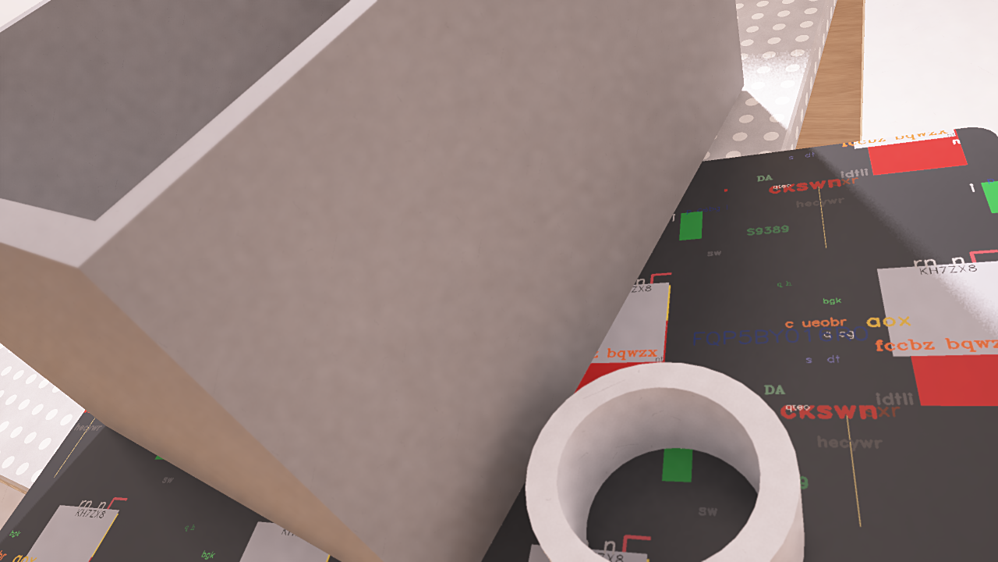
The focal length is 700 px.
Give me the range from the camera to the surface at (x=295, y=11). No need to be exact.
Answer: 52 cm.
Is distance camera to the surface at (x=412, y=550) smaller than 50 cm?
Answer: Yes.
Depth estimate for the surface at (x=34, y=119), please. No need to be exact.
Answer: 39 cm.
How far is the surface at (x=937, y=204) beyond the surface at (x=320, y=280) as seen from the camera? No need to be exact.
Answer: 16 cm.
